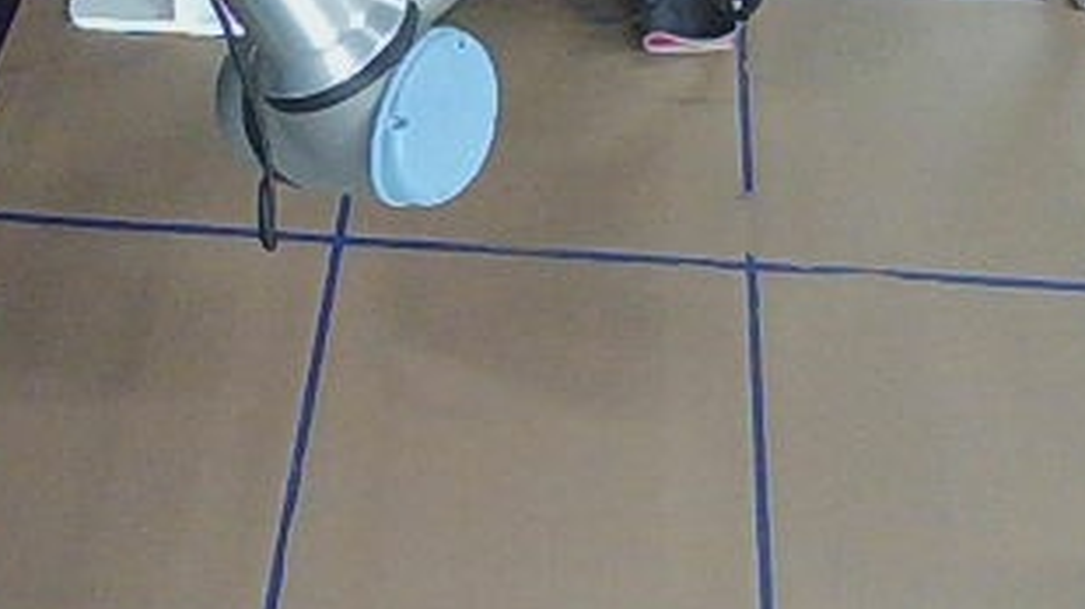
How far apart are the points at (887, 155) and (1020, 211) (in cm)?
14.0
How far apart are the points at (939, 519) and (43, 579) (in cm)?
74.6
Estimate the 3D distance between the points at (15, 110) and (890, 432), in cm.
93.2
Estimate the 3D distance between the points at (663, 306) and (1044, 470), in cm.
36.1
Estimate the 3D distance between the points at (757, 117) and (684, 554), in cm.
50.3
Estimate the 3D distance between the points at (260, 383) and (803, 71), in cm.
66.7
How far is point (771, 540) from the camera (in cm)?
108.1
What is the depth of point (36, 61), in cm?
139.4
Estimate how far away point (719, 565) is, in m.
1.07
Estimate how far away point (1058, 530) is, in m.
1.08
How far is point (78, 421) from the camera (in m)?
1.15
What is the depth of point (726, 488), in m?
1.11
